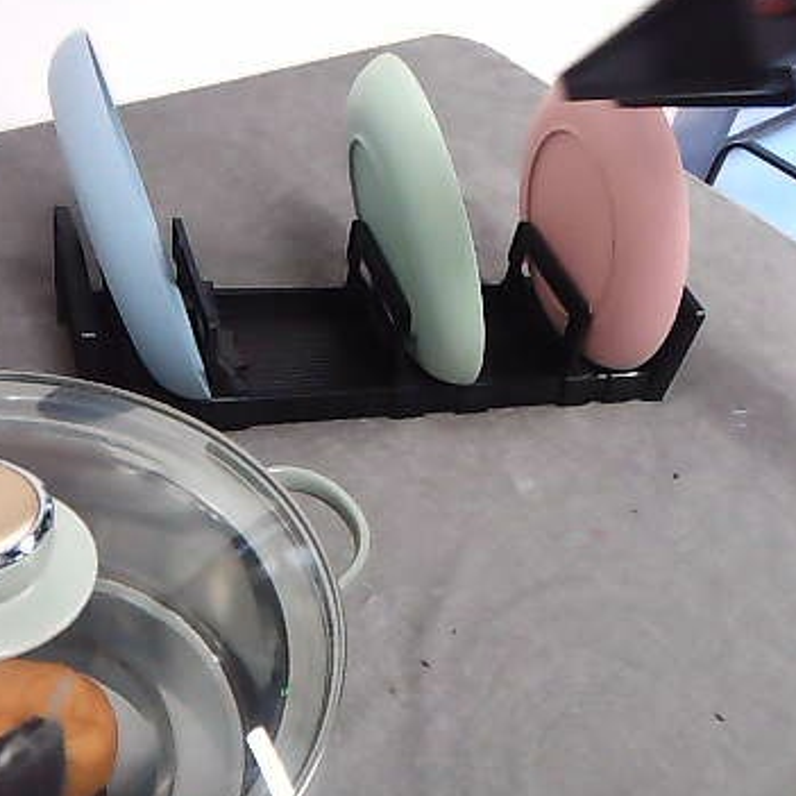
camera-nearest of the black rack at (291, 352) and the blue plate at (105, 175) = The blue plate.
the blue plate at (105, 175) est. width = 3.1 cm.
